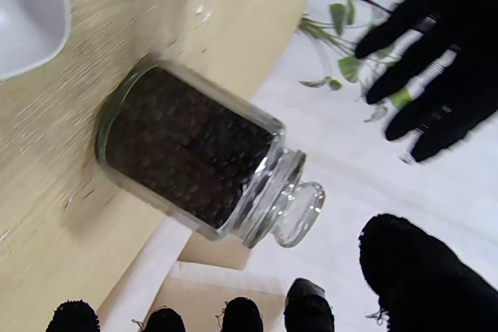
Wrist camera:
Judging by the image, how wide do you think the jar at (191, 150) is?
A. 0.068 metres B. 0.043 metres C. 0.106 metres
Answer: C
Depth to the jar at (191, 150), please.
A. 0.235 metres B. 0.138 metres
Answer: A
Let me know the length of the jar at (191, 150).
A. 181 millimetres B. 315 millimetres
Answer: A
